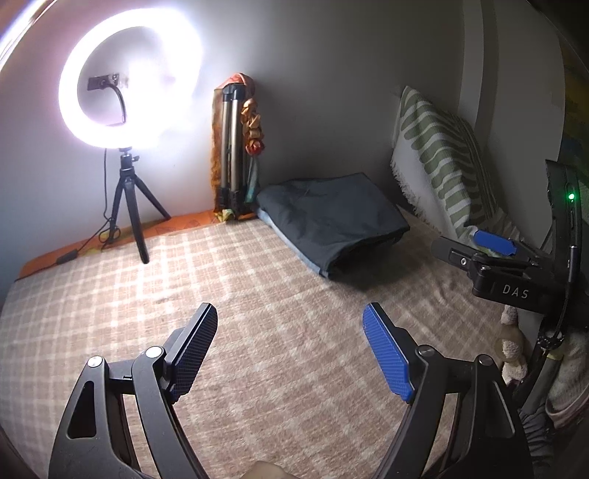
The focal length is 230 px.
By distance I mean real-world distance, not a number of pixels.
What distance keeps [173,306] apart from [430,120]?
814 mm

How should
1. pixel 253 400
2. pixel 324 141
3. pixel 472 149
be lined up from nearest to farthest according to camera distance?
pixel 253 400
pixel 324 141
pixel 472 149

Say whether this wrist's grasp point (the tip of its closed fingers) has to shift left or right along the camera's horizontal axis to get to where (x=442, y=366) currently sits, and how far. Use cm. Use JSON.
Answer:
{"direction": "right", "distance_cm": 5.3}

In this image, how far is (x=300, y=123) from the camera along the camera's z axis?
0.515 meters

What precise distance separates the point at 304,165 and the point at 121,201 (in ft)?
1.558

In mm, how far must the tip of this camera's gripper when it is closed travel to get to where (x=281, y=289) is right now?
215

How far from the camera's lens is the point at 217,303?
30.6 centimetres

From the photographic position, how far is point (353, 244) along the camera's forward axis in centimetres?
32.8

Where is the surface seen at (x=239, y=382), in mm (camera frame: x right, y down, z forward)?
(-58, 153, 216)

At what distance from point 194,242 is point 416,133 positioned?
0.699 m

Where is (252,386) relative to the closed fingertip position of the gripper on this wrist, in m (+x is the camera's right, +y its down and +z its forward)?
(-0.043, 0.122, 0.084)

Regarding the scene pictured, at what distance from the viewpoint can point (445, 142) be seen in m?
0.530

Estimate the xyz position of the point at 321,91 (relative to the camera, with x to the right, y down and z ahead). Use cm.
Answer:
(7.9, -39.4, 48.2)

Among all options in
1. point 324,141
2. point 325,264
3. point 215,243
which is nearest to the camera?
point 325,264

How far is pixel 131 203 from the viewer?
1.095ft

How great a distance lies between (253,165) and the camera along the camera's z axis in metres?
0.460

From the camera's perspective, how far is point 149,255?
0.365 meters

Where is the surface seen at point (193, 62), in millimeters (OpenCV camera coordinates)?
(-196, -367, 313)

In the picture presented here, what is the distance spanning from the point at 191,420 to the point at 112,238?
41.1 centimetres

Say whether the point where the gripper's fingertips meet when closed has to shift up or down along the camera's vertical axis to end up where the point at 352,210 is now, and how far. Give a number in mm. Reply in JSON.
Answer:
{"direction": "up", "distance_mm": 101}

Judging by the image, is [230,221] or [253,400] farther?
[230,221]

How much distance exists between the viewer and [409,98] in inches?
21.90

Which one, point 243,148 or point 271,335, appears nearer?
point 271,335

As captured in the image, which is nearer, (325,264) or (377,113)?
(325,264)

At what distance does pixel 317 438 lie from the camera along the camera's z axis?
0.553ft

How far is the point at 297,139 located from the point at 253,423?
1.907ft

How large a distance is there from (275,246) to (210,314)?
332mm
